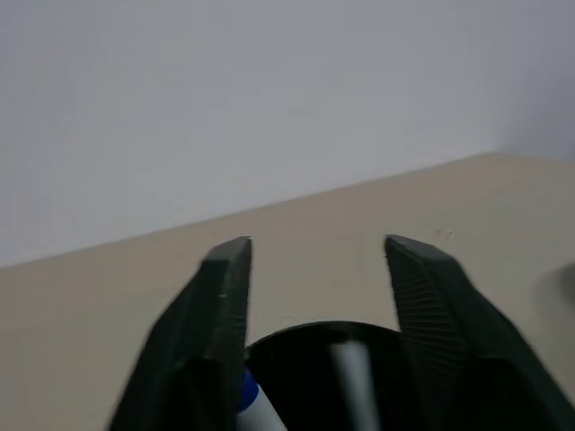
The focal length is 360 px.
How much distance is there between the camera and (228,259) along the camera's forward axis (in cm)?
7.6

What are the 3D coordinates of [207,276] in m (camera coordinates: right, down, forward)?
(-0.016, 0.012, 0.072)

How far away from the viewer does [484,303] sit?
0.066 m

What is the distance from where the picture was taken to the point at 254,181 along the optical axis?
61.1cm

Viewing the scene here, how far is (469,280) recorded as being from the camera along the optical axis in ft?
0.232

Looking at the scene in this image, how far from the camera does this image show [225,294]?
6.8 centimetres

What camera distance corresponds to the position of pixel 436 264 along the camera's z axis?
0.245 ft

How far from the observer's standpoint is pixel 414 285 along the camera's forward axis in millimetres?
80

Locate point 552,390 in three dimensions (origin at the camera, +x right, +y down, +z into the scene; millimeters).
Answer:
(46, 30, 60)

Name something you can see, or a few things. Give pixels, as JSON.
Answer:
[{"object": "blue cap", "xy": [250, 396]}]

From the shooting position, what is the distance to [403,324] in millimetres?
89
